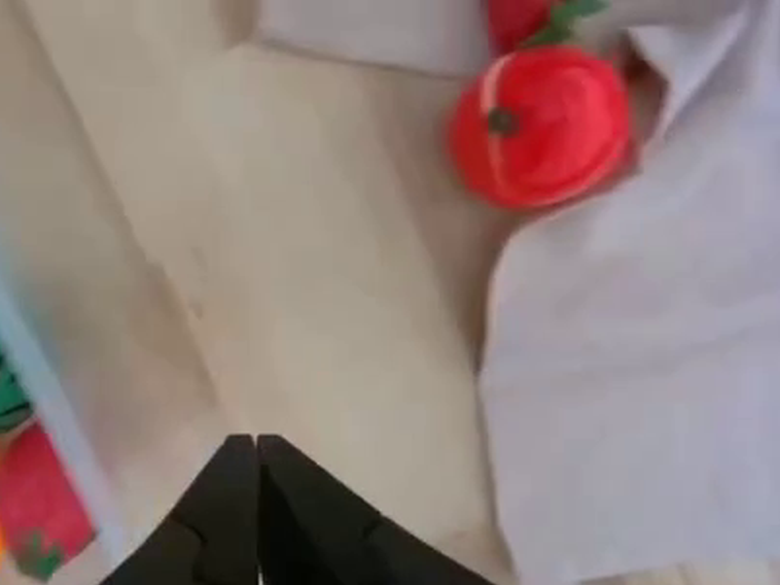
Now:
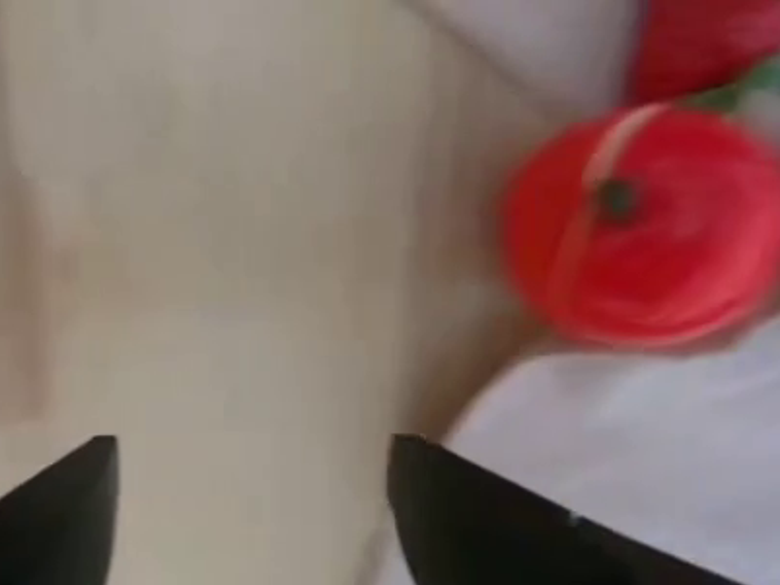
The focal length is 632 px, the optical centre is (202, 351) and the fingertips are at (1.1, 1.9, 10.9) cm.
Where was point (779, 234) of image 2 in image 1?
[605, 97]
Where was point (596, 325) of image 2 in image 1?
[536, 194]
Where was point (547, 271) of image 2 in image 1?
[487, 175]
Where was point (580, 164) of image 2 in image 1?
[476, 107]
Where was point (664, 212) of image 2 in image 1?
[534, 114]
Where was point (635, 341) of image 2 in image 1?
[563, 193]
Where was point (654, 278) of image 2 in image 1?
[549, 152]
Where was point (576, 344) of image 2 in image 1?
[537, 211]
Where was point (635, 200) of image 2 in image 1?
[514, 114]
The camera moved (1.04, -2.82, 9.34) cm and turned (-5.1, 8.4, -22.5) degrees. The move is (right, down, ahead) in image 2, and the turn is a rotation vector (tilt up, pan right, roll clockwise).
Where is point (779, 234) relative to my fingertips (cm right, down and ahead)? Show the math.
Same point in image 1: (605, 97)
Lens distortion: small
Without the rotation = (605, 97) rotated by (5.1, -8.4, 22.5) degrees = (566, 205)
Shift in x = 566 - 779 = -213 px
Pixels from centre = 566 - 202 = 364 px
Depth = (focal length · move right - pixels from centre · move ahead) / shift = (632 · 1.04 - 364 · 9.34) / (-213) = (657.28 - 3399.76) / (-213) = -2742.48 / (-213) = 12.9 cm
Right of the camera = (x - centre x) · depth / focal length = (779 - 202) · 12.9 / 632 = 11.8 cm
Down from the camera = (y - centre y) · depth / focal length = (234 - 351) · 12.9 / 632 = -2.4 cm
From the fingertips = (right, down, depth) - fingertips = (11.8, -2.4, 12.9) - (1.1, 1.9, 10.9) = (10.7, -4.3, 2.0) cm
Between the fingers? no
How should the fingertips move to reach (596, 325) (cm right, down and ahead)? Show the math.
Same point in image 1: (536, 194)
Lens distortion: small
Without the rotation = (536, 194) rotated by (5.1, -8.4, 22.5) degrees = (474, 264)
Shift in x = 474 - 596 = -122 px
Pixels from centre = 474 - 202 = 272 px
Depth = (focal length · move right - pixels from centre · move ahead) / shift = (632 · 1.04 - 272 · 9.34) / (-122) = (657.28 - 2540.48) / (-122) = -1883.2 / (-122) = 15.4 cm
Right of the camera = (x - centre x) · depth / focal length = (596 - 202) · 15.4 / 632 = 9.6 cm
Down from the camera = (y - centre y) · depth / focal length = (325 - 351) · 15.4 / 632 = -0.6 cm
From the fingertips = (right, down, depth) - fingertips = (9.6, -0.6, 15.4) - (1.1, 1.9, 10.9) = (8.5, -2.5, 4.5) cm
Between the fingers? no
